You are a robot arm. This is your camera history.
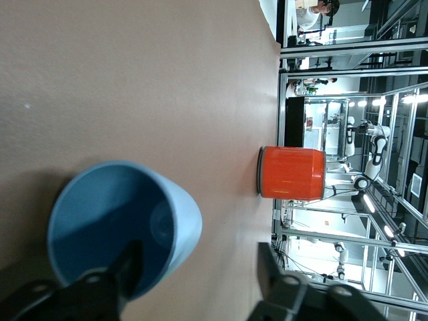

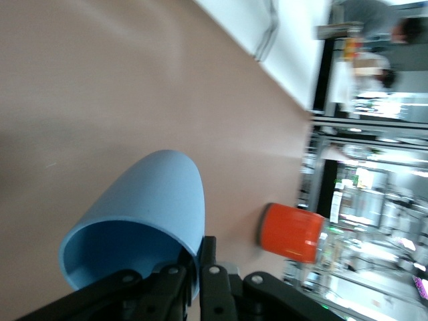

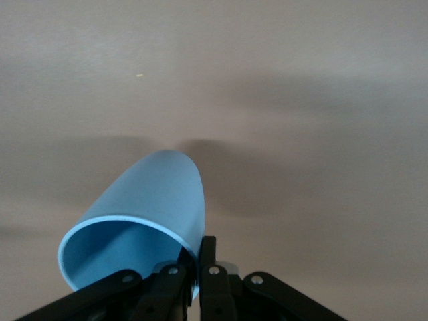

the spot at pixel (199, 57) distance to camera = 255 millimeters
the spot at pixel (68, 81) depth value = 259 millimeters
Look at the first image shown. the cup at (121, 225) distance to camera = 196 millimeters
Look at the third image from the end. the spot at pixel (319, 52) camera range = 1177 millimeters
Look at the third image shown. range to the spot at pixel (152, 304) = 90 millimeters
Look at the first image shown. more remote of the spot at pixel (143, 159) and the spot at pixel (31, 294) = the spot at pixel (143, 159)
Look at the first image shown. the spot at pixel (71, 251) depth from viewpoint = 156 millimeters
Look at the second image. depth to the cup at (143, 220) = 118 millimeters
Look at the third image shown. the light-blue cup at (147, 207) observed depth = 128 millimeters
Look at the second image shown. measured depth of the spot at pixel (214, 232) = 640 millimeters
